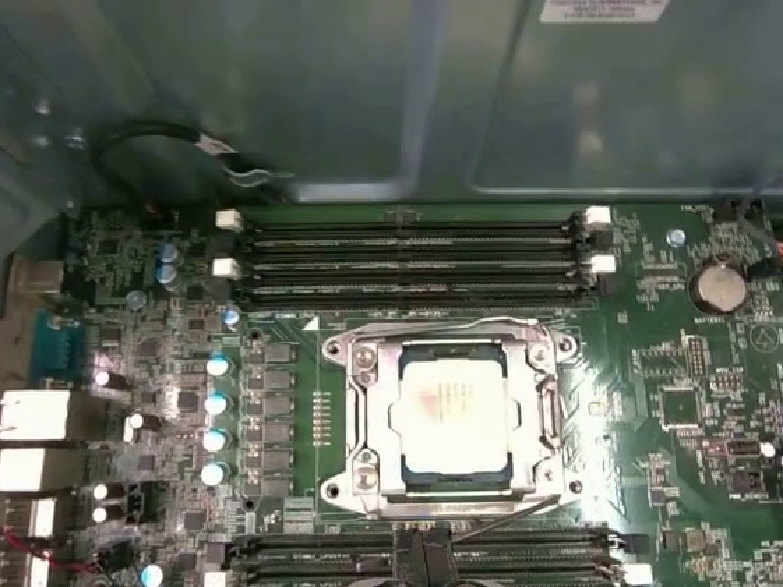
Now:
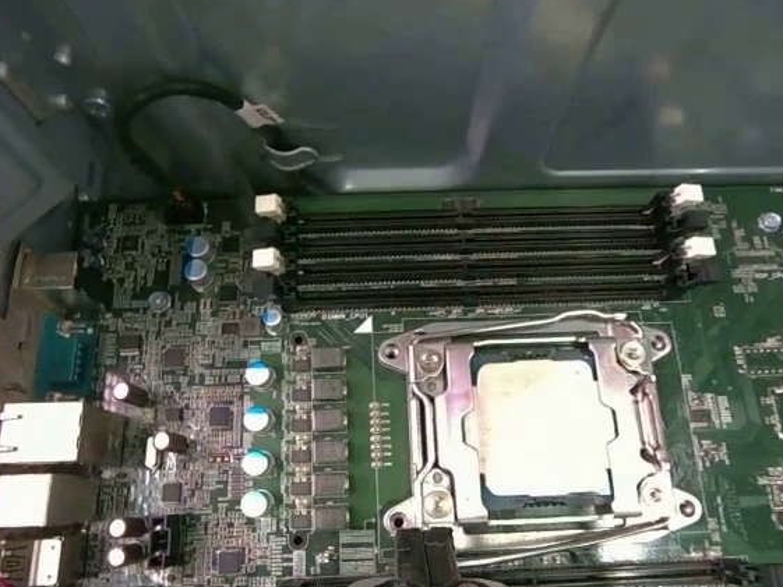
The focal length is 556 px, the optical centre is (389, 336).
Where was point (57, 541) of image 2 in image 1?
[51, 501]
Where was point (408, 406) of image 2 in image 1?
[345, 395]
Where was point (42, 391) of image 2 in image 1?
[37, 376]
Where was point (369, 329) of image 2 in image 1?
[315, 328]
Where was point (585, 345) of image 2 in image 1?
[500, 346]
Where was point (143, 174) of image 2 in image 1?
[118, 190]
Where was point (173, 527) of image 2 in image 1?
[147, 492]
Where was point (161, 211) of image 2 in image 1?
[137, 218]
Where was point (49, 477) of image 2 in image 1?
[43, 451]
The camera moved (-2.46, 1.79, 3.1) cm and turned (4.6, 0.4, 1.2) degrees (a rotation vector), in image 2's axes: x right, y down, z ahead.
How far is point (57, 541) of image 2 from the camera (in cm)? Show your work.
In image 1: (51, 501)
Lens distortion: small
With the camera's turn undone = (51, 501) rotated by (-4.6, -0.4, -1.2) degrees = (40, 559)
Shift in y = 559 − 541 = 18 px
Pixels from centre = 559 − 336 = 223 px
Depth = (focal length × move down − pixels from centre × move ahead) / shift = (556 × 1.79 − 223 × 3.1) / 18 = (995.24 − 691.3) / 18 = 303.94 / 18 = 16.9 cm
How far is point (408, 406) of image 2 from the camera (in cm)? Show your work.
In image 1: (345, 395)
Lens distortion: small
With the camera's turn undone = (345, 395) rotated by (-4.6, -0.4, -1.2) degrees = (342, 442)
Shift in x = 342 − 408 = -66 px
Pixels from centre = 342 − 389 = -47 px
Depth = (focal length × move right − pixels from centre × move ahead) / shift = (556 × (-2.46) − (-47) × 3.1) / (-66) = (-1367.76 − (-145.7)) / (-66) = -1222.06 / (-66) = 18.5 cm
